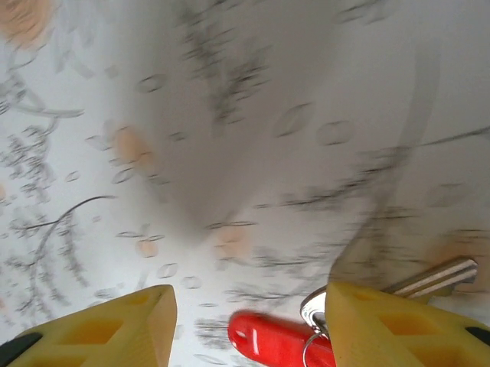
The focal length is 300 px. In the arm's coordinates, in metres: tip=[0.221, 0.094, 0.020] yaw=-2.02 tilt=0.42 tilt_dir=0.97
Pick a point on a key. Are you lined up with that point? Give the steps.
Key: pixel (434, 280)
Going straight down, the gripper lands at: (262, 277)
Offset right in the picture ≈ 0.049 m
Offset up in the picture ≈ 0.013 m
Picture right, in the arm's axes = (cos(yaw), sin(yaw)) = (cos(-2.02), sin(-2.02)) = (-0.434, -0.901)
Picture up, in the arm's axes = (-sin(yaw), cos(yaw)) = (0.901, -0.434)
Move = offset right · picture right + offset up · picture up = 0.049 · (-0.434, -0.901) + 0.013 · (0.901, -0.434) = (-0.010, -0.050) m
Goal = tip + move = (0.221, 0.094) + (-0.010, -0.050) = (0.211, 0.044) m
Distance to move = √((-0.010)² + (-0.050)²) = 0.051 m
Lined up (within 0.02 m)? 0.051 ≥ 0.02, so no
